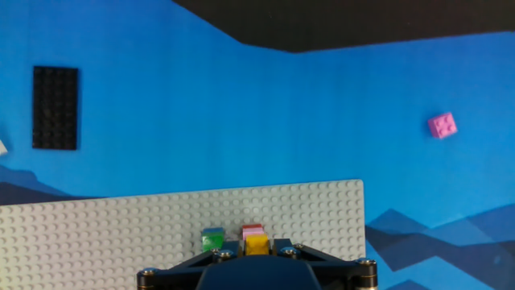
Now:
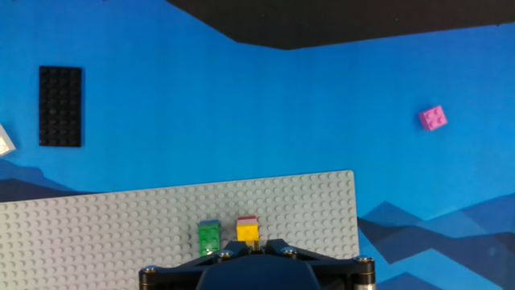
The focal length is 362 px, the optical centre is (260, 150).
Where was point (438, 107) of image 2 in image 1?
[449, 115]
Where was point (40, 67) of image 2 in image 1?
[35, 67]
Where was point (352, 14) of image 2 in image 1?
[365, 15]
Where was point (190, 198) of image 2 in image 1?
[193, 205]
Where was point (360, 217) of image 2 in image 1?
[366, 226]
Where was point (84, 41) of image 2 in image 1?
[81, 38]
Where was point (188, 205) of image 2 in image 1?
[192, 212]
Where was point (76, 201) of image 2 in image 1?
[74, 206]
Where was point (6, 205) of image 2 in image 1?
out of view
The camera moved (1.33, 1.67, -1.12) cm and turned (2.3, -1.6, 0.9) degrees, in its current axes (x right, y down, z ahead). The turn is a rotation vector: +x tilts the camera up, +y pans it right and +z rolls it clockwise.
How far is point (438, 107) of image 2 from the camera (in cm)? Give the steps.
Same point in image 1: (449, 115)
Lens distortion: small
With the camera's turn undone = (449, 115) rotated by (-2.3, 1.6, -0.9) degrees = (461, 126)
Shift in x = 461 - 438 = 23 px
Pixels from centre = 461 - 260 = 201 px
Depth = (focal length * move right - pixels from centre * move ahead) / shift = (362 * 1.33 - 201 * (-1.12)) / 23 = (481.46 - (-225.12)) / 23 = 706.58 / 23 = 30.7 cm
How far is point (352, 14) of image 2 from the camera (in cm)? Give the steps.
Same point in image 1: (365, 15)
Lens distortion: small
With the camera's turn undone = (365, 15) rotated by (-2.3, 1.6, -0.9) degrees = (372, 29)
Shift in x = 372 - 352 = 20 px
Pixels from centre = 372 - 260 = 112 px
Depth = (focal length * move right - pixels from centre * move ahead) / shift = (362 * 1.33 - 112 * (-1.12)) / 20 = (481.46 - (-125.44)) / 20 = 606.9 / 20 = 30.3 cm
